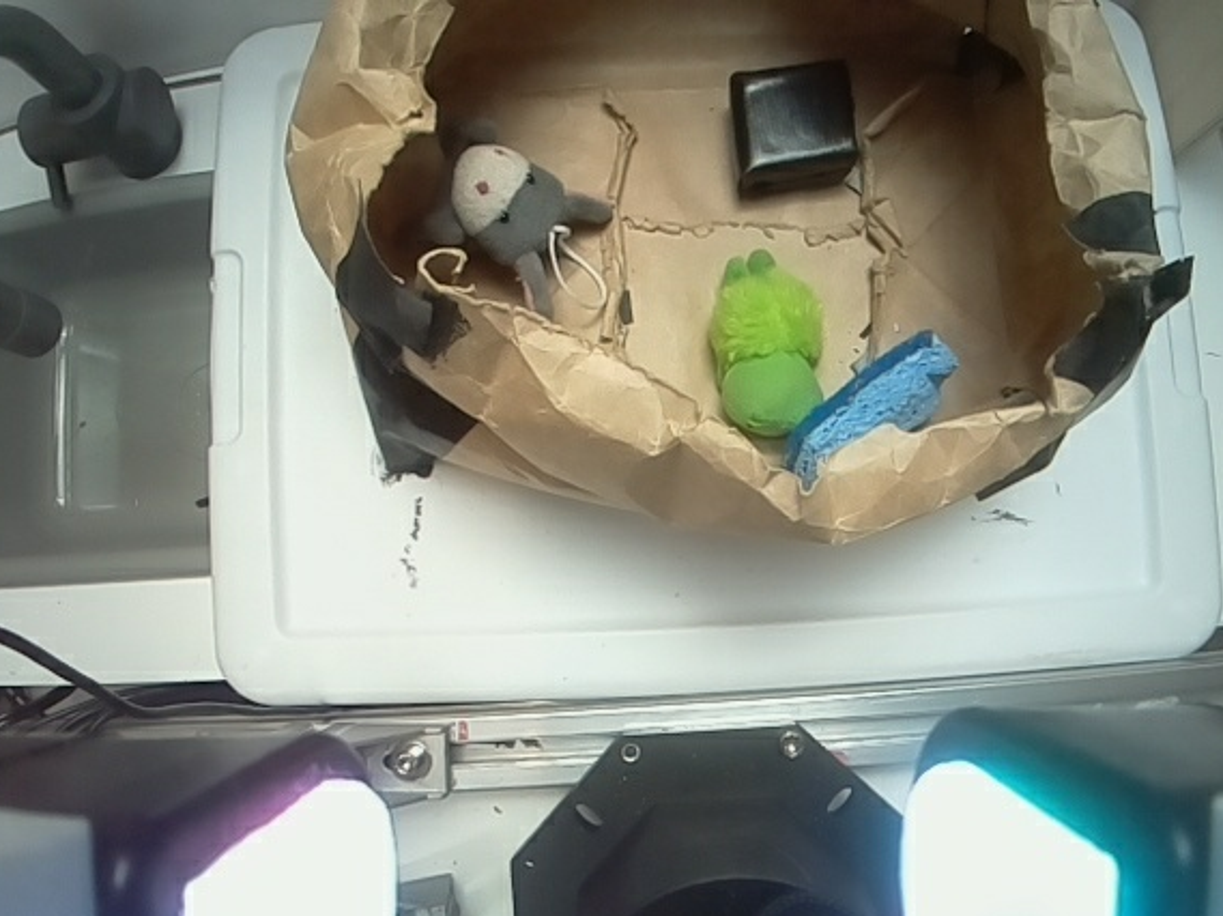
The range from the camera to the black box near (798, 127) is 27 centimeters.
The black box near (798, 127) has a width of 5 centimeters.
